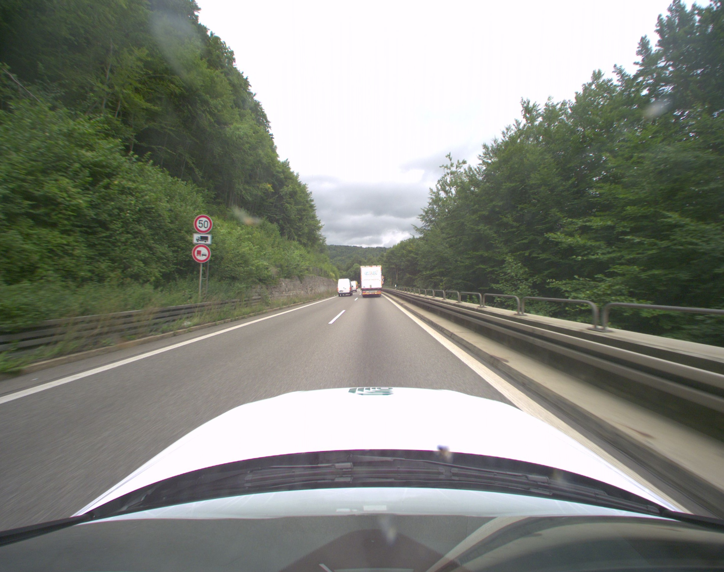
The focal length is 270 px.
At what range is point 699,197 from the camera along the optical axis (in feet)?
29.6

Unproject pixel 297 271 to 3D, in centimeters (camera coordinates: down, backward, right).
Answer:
(-144, -3006, -768)

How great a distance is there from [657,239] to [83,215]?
19.2 m

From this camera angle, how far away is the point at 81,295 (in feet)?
21.8

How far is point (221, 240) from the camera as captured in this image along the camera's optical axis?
516 inches

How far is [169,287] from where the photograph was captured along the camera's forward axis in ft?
35.5

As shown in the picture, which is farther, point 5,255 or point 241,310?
point 241,310

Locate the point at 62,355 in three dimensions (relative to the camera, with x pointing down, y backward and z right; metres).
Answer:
(1.44, -5.58, -6.26)

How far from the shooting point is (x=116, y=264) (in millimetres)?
8807

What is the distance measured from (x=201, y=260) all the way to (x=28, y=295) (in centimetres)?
587

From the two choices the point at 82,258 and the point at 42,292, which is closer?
the point at 42,292

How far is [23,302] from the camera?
16.9ft

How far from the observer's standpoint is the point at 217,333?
8.89 m

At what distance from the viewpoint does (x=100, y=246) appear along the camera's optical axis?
28.4 feet

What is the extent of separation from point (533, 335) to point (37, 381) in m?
8.55

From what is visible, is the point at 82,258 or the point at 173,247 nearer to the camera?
the point at 82,258

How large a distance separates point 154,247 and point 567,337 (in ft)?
42.3

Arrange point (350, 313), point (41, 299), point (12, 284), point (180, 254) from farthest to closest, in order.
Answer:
point (350, 313) → point (180, 254) → point (12, 284) → point (41, 299)

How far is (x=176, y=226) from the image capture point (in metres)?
14.1

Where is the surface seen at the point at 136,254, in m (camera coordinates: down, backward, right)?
(-1.02, -9.52, -8.10)

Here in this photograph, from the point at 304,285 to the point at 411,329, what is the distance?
24.0 meters

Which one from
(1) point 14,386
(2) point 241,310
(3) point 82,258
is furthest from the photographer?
(2) point 241,310

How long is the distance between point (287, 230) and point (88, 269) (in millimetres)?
35394
